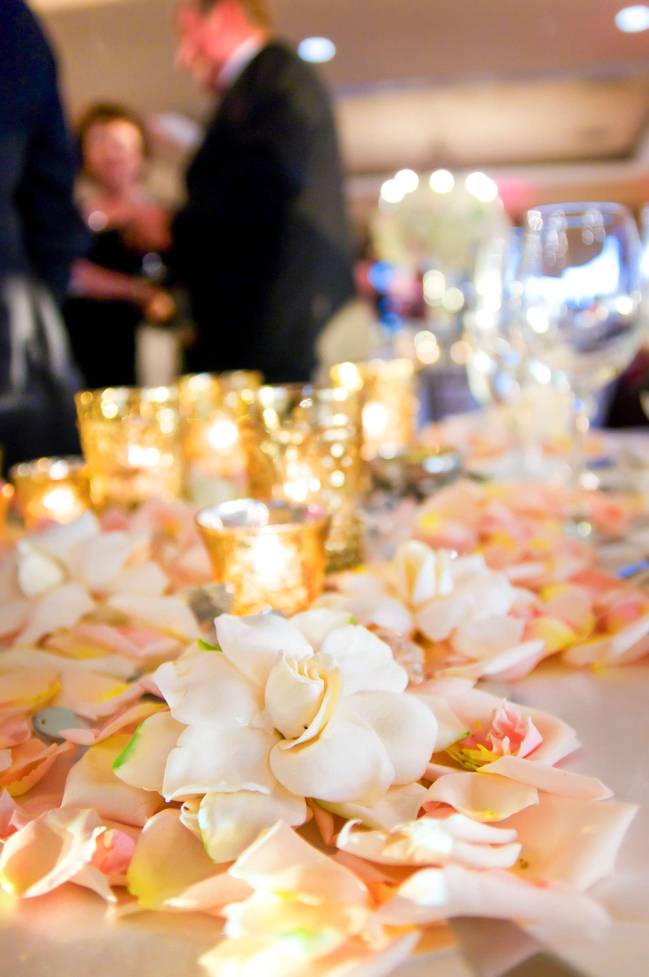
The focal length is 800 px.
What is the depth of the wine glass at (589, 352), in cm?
70.3
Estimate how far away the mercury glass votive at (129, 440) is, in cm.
72.1
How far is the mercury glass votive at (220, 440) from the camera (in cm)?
88.1
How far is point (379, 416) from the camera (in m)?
0.982
